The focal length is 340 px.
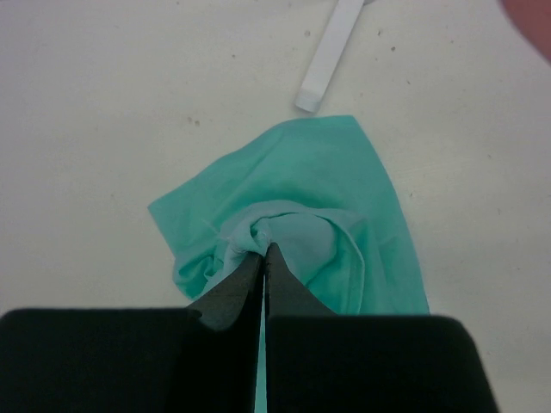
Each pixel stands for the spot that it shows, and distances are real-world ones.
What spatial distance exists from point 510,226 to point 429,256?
0.331 feet

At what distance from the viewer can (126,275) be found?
424 mm

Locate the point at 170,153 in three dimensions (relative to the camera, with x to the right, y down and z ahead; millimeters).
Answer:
(-143, -72, 432)

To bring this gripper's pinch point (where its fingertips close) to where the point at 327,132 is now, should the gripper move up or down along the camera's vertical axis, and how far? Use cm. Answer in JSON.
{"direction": "up", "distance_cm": 11.7}

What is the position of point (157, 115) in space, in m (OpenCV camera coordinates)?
(-0.162, -0.122, 0.437)

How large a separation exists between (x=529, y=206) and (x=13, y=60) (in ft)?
2.291

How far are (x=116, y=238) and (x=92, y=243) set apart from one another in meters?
0.034

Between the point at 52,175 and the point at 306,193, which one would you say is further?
the point at 52,175

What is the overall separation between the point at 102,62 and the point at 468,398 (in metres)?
0.540

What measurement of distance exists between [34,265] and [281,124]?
0.371 m

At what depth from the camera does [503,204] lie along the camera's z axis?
0.391 metres

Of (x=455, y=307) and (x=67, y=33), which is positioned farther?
(x=67, y=33)

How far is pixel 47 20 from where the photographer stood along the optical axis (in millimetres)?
463

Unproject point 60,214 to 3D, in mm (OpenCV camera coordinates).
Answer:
(-291, 7, 438)

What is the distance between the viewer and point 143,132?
437 mm

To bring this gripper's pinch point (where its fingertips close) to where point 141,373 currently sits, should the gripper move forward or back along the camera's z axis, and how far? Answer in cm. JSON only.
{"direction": "back", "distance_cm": 11.8}

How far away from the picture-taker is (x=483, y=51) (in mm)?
407

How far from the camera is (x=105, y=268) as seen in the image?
0.427m

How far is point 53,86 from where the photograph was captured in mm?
454

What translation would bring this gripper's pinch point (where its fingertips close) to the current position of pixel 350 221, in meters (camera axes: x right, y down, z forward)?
(0.086, -0.011, 0.226)

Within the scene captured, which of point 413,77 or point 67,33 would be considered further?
point 67,33

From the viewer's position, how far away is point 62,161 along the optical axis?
0.444 m

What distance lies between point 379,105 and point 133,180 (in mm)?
327

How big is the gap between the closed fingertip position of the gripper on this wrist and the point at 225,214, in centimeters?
26.0

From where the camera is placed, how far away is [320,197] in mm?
388
